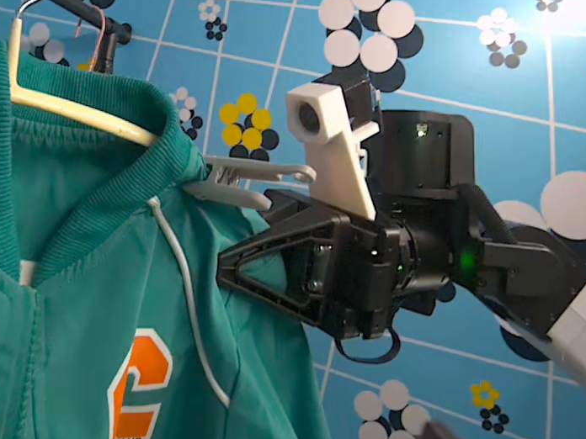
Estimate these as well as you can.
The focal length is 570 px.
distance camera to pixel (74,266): 27 cm
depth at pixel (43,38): 81 cm
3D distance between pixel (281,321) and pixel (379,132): 14 cm
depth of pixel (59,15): 81 cm
